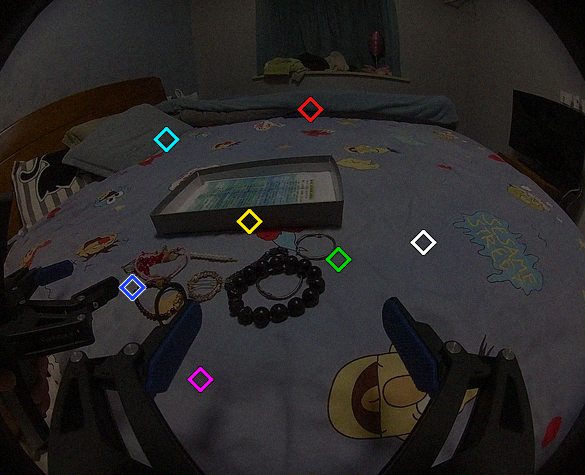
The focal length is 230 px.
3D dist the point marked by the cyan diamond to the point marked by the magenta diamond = 112.8 centimeters.
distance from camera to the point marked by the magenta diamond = 14.5 centimeters.
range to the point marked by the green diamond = 23.7 centimeters.
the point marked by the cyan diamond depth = 92.2 centimeters.
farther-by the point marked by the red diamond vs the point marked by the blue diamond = 83.3 centimeters.
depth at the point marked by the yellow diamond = 29.5 centimeters.
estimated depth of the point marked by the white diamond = 23.9 centimeters.
